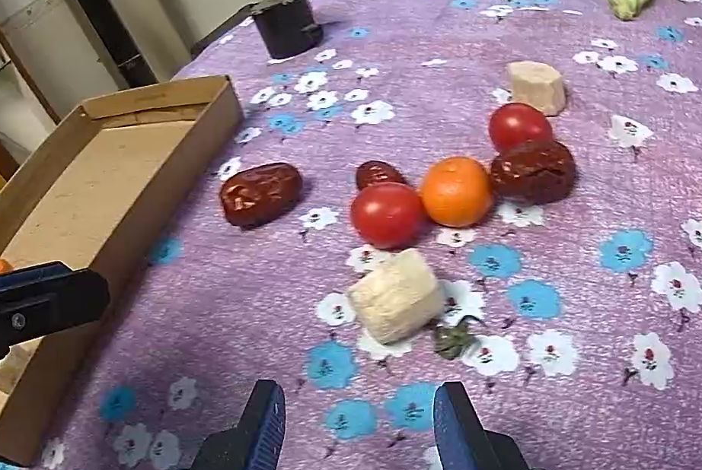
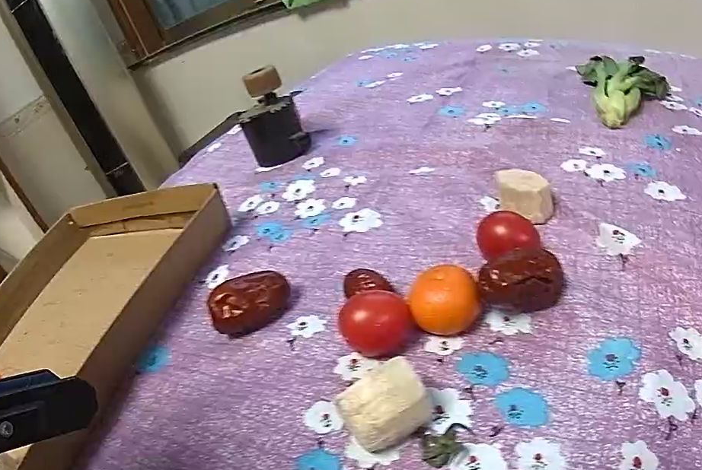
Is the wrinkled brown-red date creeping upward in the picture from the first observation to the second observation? No.
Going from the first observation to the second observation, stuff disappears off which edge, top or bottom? Bottom.
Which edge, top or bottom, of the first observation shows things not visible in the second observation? Bottom.
